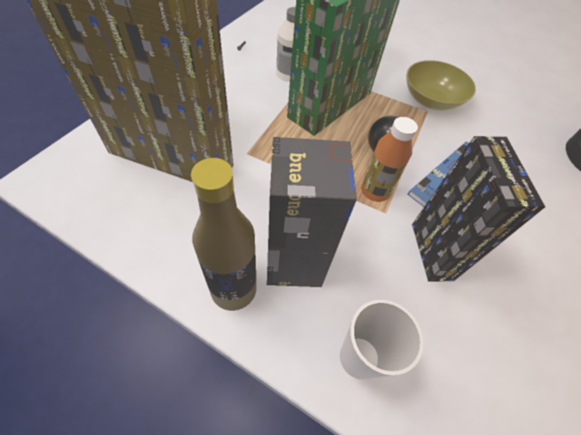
### Please tell me the depth of the box at pixel (308, 208) as seen from the camera.
A: 16 cm
B: 30 cm
B: 30 cm

### quick check: the bottle at pixel (389, 160) or the spot at (247, 249) closer to cam?
A: the spot at (247, 249)
B: the bottle at pixel (389, 160)
A: the spot at (247, 249)

### distance the bottle at pixel (389, 160) and the box at pixel (308, 208)
A: 21 cm
B: 15 cm
A: 21 cm

### Tell me if the spot at (238, 224) is nearer to the camera than 20 cm.
A: Yes
B: No
B: No

### Check: the spot at (212, 4) nearer than 70 cm to camera?
A: No
B: Yes
B: Yes

